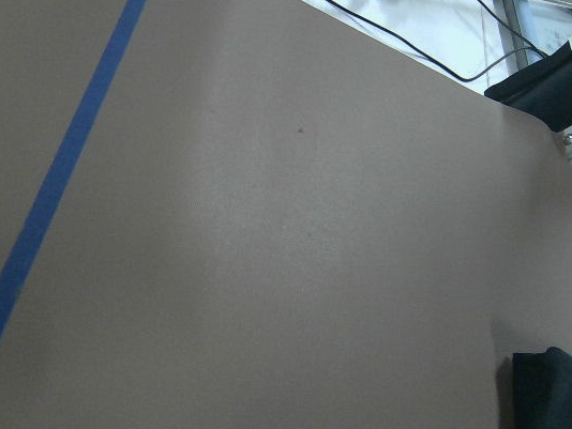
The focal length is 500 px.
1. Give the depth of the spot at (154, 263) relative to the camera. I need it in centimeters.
Approximately 24.2 cm.
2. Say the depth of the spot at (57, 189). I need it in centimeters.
That's 23.4 cm.
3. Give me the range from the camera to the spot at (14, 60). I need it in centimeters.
Looks like 25.0 cm.
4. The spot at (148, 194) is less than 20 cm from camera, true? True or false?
False
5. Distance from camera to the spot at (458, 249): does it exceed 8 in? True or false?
True
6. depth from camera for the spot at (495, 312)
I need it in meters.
The spot at (495, 312) sits about 0.331 m away.
